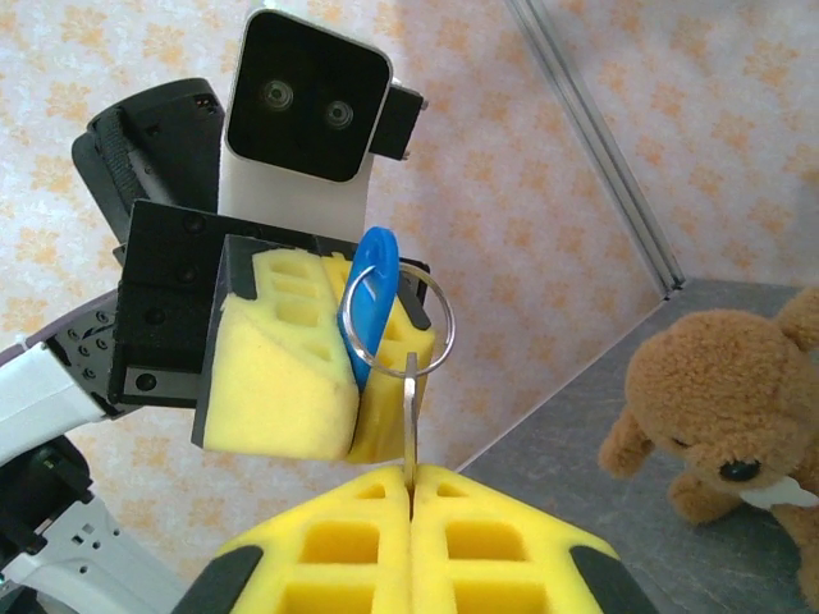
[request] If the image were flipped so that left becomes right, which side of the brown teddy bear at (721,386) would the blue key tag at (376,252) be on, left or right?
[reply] right
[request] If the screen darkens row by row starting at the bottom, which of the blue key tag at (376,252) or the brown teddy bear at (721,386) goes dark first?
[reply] the brown teddy bear
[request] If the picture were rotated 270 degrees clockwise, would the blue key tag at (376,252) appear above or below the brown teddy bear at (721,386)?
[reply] below
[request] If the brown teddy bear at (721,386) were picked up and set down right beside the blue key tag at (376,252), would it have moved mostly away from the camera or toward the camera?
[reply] toward the camera
